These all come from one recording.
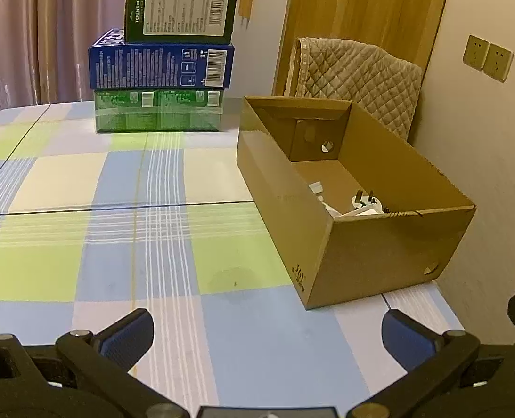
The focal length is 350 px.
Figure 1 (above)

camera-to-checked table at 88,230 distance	449 mm.
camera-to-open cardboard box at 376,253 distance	357 mm.
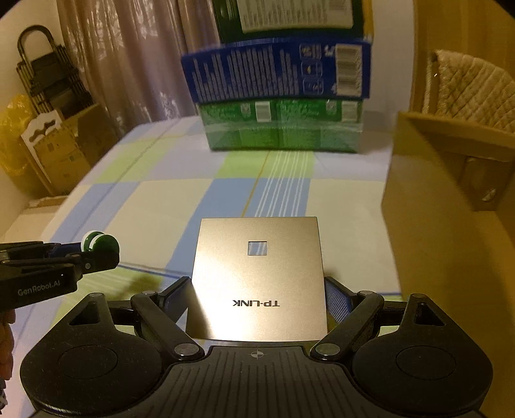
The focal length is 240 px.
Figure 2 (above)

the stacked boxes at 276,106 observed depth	336 mm.
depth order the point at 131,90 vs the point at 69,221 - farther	The point at 131,90.
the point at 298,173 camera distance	345 mm.
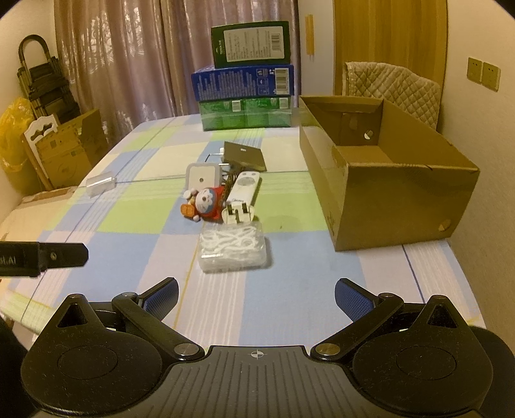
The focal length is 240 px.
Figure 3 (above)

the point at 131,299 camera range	83 mm.
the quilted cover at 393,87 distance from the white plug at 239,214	762 mm.
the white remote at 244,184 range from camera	426 mm.
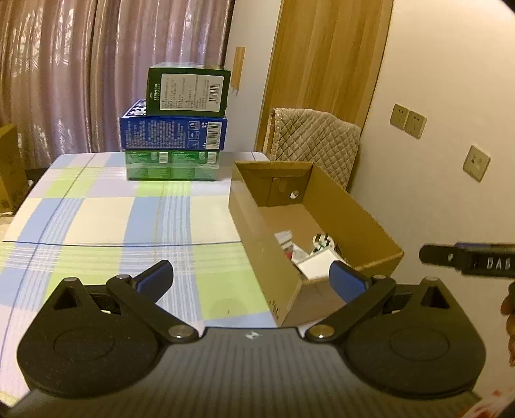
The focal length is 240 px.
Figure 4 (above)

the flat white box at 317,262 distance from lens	431 mm.
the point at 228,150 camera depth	1309 mm.
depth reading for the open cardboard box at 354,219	465 mm.
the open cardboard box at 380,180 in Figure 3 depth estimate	235 mm.
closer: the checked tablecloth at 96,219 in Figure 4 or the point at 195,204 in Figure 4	The checked tablecloth at 96,219 in Figure 4.
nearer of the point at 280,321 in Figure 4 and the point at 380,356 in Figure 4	The point at 380,356 in Figure 4.
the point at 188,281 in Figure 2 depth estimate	132 mm.
